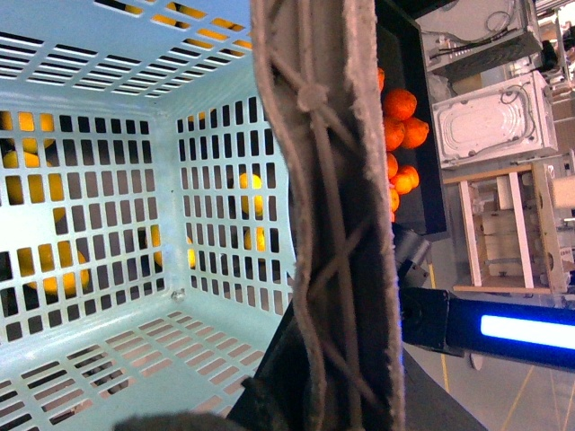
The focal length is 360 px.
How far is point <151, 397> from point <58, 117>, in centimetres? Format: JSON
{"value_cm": 22}
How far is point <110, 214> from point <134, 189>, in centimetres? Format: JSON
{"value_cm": 3}
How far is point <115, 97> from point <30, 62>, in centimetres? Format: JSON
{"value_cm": 8}
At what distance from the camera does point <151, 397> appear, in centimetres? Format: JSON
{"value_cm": 24}
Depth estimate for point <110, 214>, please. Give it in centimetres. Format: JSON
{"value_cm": 32}
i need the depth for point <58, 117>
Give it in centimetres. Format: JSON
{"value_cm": 28}
